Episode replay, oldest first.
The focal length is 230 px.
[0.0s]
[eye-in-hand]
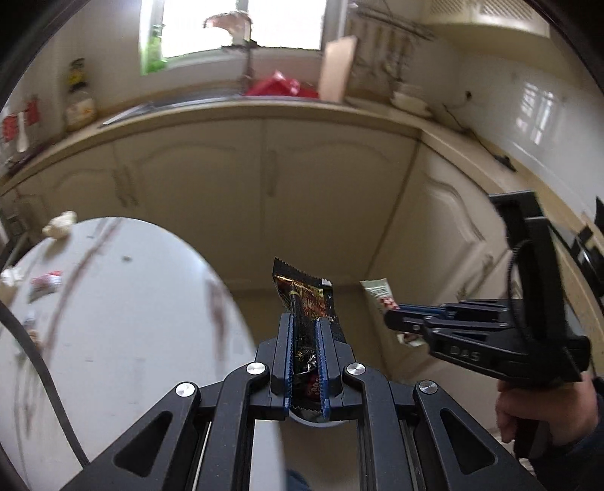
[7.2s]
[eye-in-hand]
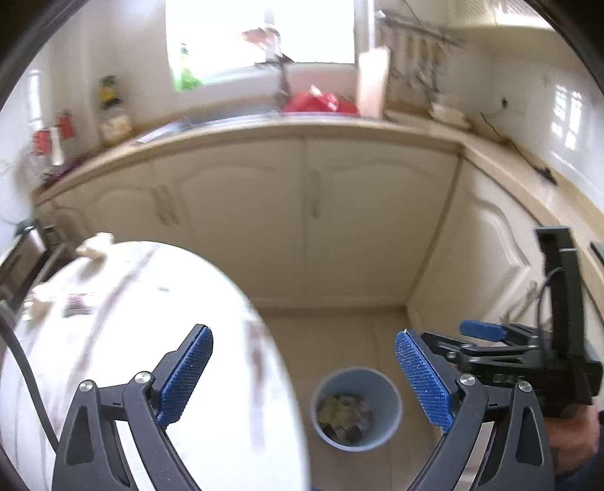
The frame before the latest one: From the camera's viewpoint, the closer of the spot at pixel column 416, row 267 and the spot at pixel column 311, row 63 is the spot at pixel column 416, row 267.
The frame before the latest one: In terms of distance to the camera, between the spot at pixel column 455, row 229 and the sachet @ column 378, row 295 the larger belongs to the spot at pixel column 455, row 229.
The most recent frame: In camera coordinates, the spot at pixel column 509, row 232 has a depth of 14.7 inches.
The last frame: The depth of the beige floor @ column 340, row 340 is 37.4 inches.
